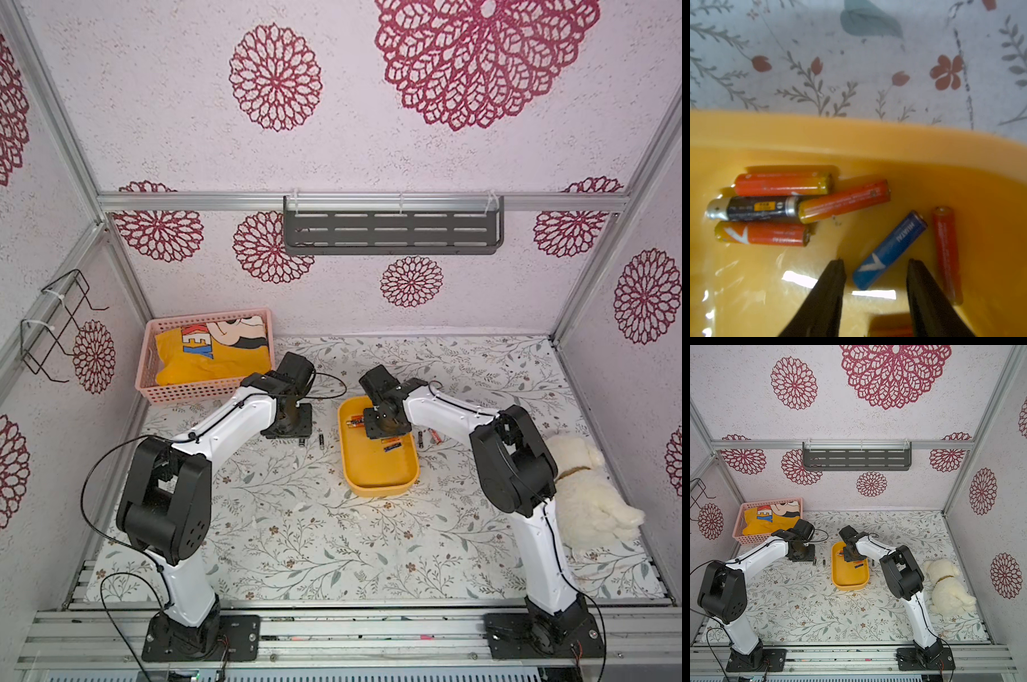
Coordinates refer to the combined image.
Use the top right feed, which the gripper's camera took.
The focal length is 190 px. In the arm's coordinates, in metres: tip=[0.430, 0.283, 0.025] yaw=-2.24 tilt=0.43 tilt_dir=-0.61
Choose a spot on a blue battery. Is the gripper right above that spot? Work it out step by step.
Blue battery: at (890, 250)
Where the gripper would land: (875, 272)
Offset right in the image ≈ 0.007 m
Offset up in the image ≈ 0.012 m
Image right, in the arm's axes = (cos(yaw), sin(yaw)) = (cos(-2.24), sin(-2.24)) = (-0.620, -0.784)
Image up, in the arm's axes = (-sin(yaw), cos(yaw)) = (0.784, -0.620)
Move = offset right · image right + offset up · image up = 0.007 · (-0.620, -0.784) + 0.012 · (0.784, -0.620) = (0.005, -0.013) m
New position = tip + move = (0.430, 0.283) + (0.005, -0.013) = (0.435, 0.270) m
Distance to move = √(0.005² + (-0.013)²) = 0.014 m
Lined up (within 0.02 m)? 0.014 < 0.02, so yes
